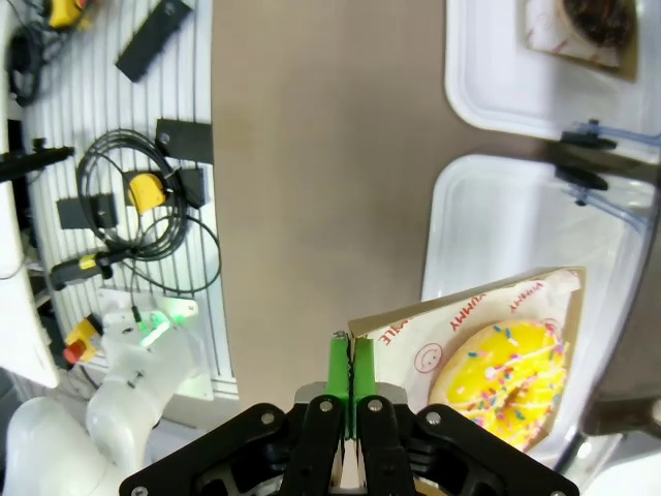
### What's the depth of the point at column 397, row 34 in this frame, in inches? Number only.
12.8

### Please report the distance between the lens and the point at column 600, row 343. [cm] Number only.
41.9

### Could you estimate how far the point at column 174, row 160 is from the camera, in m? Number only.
0.537

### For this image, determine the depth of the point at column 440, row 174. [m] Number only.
0.375

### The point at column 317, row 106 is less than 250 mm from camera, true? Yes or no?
no

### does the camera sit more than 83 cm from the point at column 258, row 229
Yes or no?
no

